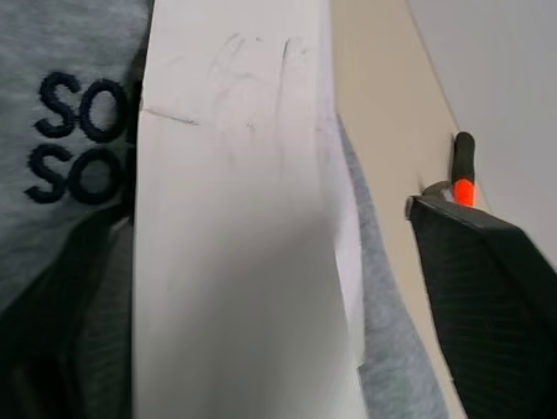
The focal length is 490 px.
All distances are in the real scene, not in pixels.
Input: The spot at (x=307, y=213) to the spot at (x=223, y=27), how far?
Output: 1.9 in
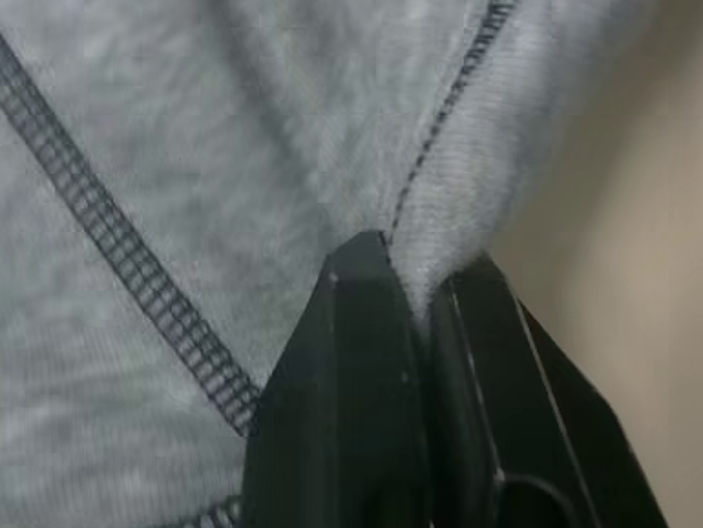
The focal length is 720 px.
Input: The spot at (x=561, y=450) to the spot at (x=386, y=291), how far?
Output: 0.9 in
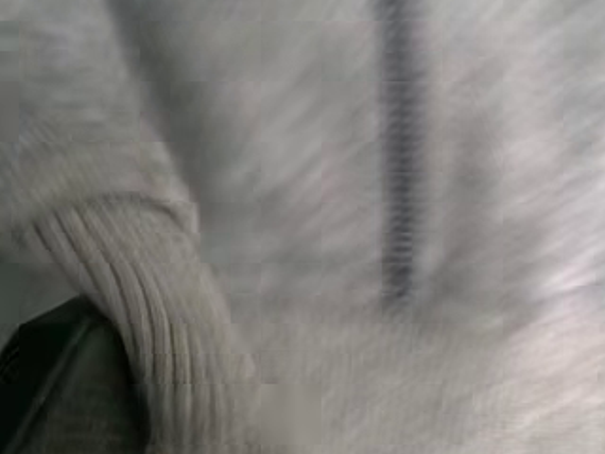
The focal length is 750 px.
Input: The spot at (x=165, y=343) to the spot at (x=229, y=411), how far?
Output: 0.4 in
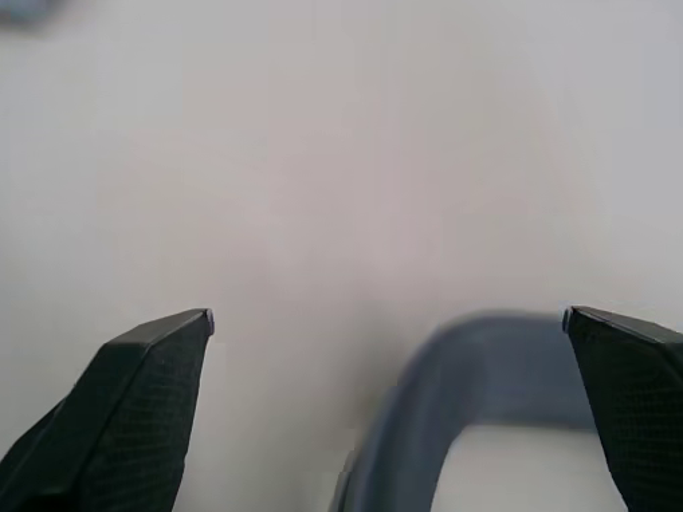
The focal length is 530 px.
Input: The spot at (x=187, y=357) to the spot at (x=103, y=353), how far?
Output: 0.7 in
